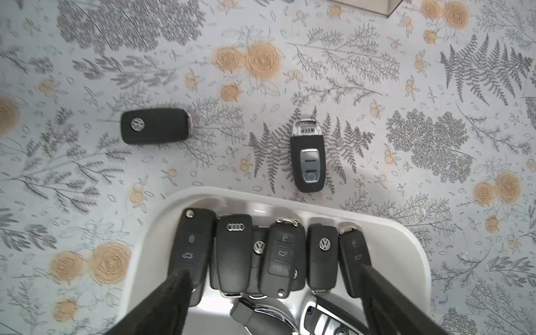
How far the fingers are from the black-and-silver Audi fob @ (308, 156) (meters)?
0.140
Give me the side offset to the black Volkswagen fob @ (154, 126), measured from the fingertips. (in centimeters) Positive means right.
-12.0
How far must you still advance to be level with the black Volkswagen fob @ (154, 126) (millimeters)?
130
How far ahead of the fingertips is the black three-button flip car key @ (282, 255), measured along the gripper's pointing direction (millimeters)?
73
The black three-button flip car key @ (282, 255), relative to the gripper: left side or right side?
right
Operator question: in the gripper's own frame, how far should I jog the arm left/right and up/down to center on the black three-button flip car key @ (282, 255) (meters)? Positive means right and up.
0.012, -0.073
